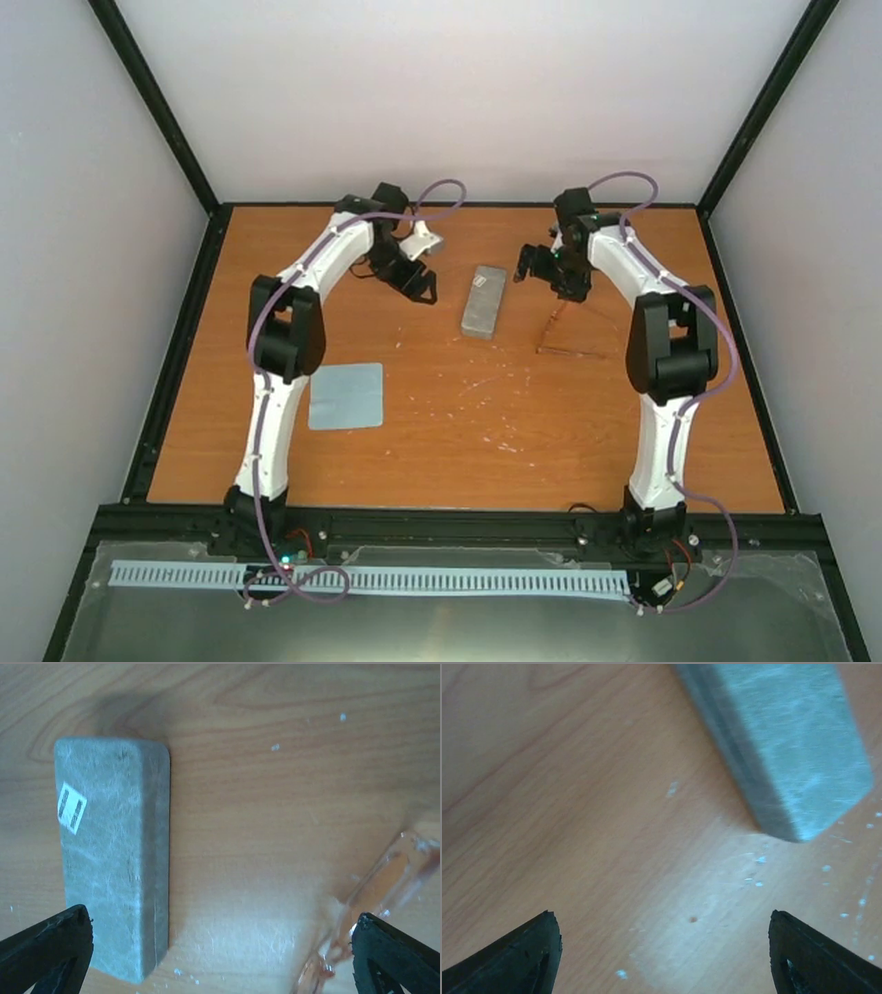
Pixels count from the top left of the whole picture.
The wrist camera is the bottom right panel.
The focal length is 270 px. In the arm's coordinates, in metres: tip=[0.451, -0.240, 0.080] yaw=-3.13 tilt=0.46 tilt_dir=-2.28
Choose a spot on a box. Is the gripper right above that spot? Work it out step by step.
Box: pixel (786, 740)
Where the gripper would land: (629, 880)
Offset right in the picture ≈ 0.075 m
Offset up in the picture ≈ 0.075 m
Picture right, in the arm's axes = (cos(yaw), sin(yaw)) = (cos(-3.13), sin(-3.13)) = (-1.000, -0.012)
Picture up, in the arm's axes = (-sin(yaw), cos(yaw)) = (0.012, -1.000)
Move = offset right · picture right + offset up · picture up = 0.075 · (-1.000, -0.012) + 0.075 · (0.012, -1.000) = (-0.074, -0.076) m
Goal = tip + move = (0.451, -0.240) + (-0.074, -0.076) = (0.377, -0.316) m
Length of the move = √((-0.074)² + (-0.076)²) = 0.106 m
Lined up (within 0.02 m)? 0.106 ≥ 0.02, so no
